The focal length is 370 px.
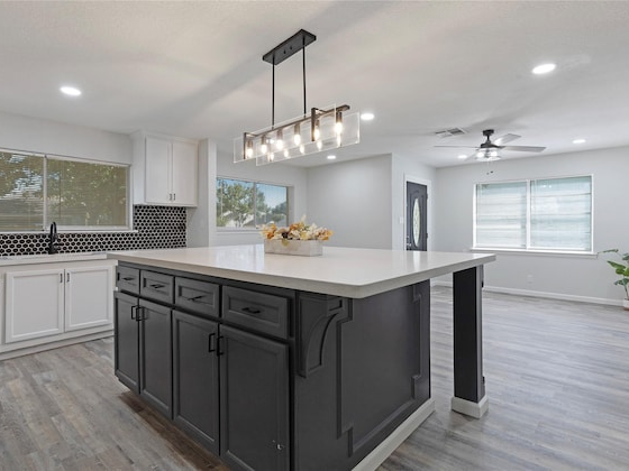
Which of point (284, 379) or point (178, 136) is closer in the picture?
point (284, 379)

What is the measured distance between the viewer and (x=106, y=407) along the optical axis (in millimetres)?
2339

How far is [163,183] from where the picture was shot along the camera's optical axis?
4.47 m

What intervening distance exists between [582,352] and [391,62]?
122 inches

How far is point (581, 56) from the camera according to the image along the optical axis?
248 centimetres

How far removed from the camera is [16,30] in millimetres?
2121

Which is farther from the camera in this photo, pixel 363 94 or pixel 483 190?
pixel 483 190

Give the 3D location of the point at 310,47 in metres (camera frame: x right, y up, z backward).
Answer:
(-0.03, 1.21, -2.35)

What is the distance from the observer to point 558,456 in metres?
1.87

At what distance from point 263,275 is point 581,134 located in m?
4.88

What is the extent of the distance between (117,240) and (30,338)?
138 cm

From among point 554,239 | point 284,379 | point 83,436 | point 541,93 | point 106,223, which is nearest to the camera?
point 284,379

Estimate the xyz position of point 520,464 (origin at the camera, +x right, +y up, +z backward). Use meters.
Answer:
(1.01, -1.13, -1.81)

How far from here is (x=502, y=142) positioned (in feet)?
13.3

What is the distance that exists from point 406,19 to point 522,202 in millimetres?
5240

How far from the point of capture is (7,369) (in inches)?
119

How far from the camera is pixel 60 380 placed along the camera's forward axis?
2763 millimetres

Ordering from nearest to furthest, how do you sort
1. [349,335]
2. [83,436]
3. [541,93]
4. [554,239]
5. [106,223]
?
[349,335], [83,436], [541,93], [106,223], [554,239]

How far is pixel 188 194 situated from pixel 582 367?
449cm

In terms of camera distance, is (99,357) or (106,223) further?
(106,223)

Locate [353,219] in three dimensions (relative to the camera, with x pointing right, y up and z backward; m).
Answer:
(0.66, 0.28, -6.22)

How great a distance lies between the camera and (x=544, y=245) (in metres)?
6.09

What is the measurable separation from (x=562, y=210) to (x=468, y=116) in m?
3.30
